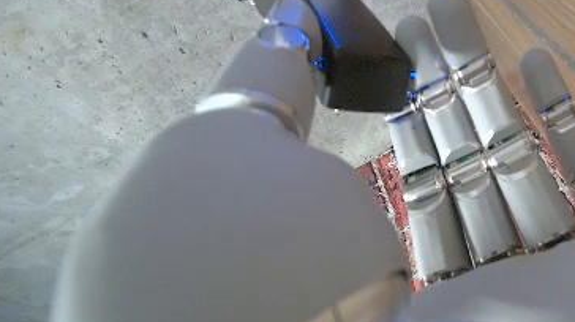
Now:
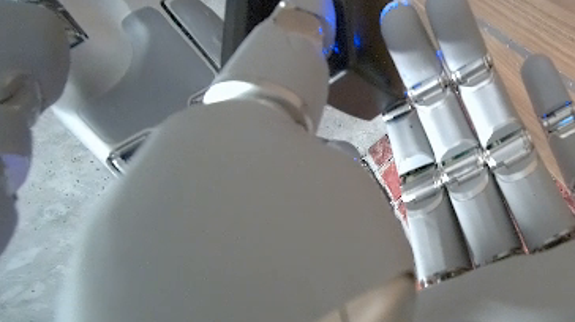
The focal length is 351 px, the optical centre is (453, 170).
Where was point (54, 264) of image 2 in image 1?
[92, 201]
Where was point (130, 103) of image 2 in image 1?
hidden
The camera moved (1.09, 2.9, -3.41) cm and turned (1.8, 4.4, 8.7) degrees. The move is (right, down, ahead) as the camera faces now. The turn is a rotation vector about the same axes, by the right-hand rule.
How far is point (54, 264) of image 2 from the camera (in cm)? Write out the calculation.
In image 1: (92, 201)
Lens distortion: small, but non-square pixels can throw off triangulation
Depth ≈ 76.9 cm
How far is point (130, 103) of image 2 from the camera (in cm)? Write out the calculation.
In image 1: hidden, so can't triangulate
Depth ≈ 17.3 cm
